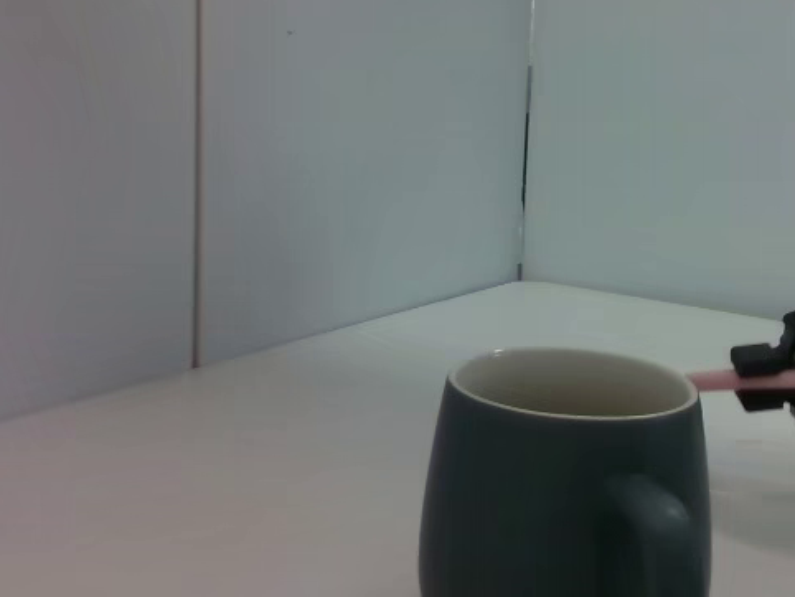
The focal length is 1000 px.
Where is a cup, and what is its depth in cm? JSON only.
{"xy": [566, 490], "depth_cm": 27.0}
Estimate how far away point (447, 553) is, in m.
0.292
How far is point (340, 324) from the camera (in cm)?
74.3
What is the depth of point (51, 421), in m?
0.523
